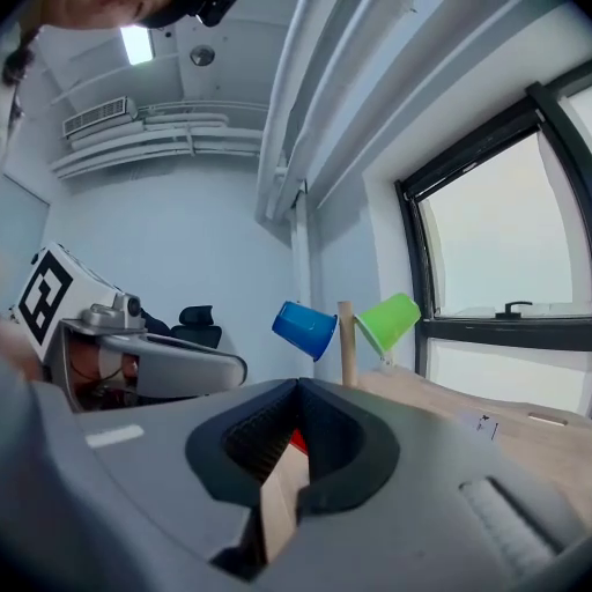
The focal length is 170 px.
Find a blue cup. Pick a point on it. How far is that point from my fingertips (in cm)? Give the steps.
Where the fingertips would meet: at (288, 375), depth ~ 10.7 cm
Blue cup: at (304, 328), depth ~ 22.1 cm
Ahead = object depth - fingertip depth = 22.1 - 10.7 = 11.4 cm
Right of the fingertips ~ 1.4 cm
Down from the fingertips ~ -0.7 cm
Distance = sqrt(ahead**2 + right**2 + down**2) = sqrt(11.4**2 + 1.4**2 + (-0.7)**2) = 11.5 cm
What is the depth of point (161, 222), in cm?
150.3
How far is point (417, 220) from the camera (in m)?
0.854
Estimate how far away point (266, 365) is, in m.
1.724
